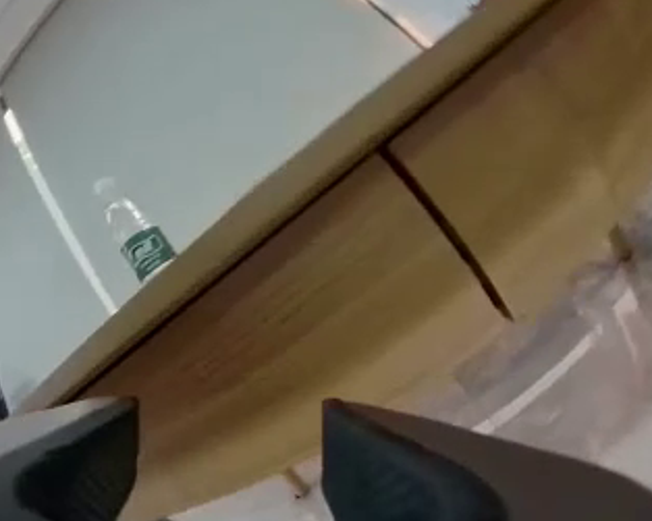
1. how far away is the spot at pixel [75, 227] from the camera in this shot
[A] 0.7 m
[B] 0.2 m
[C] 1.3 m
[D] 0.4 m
[C]
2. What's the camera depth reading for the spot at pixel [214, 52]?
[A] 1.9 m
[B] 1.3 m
[B]
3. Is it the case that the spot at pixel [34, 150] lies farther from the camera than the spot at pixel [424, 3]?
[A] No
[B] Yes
[B]
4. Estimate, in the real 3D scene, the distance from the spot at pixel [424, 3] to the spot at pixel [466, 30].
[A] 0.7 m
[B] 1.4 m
[B]
